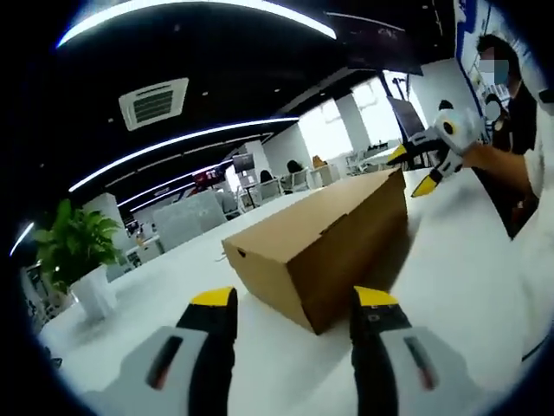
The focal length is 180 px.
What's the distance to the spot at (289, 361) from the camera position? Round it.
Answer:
12 cm
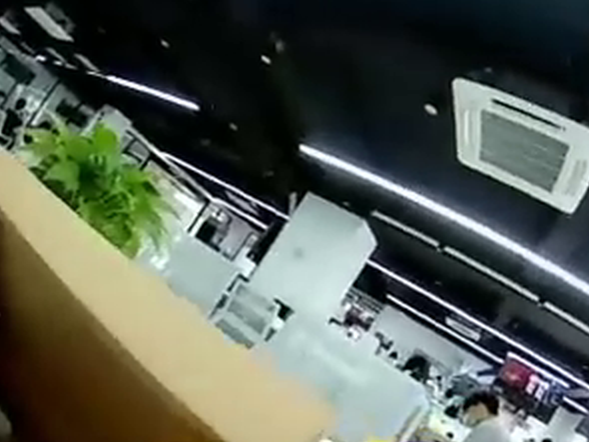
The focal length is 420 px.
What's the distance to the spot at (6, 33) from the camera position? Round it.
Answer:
419 cm
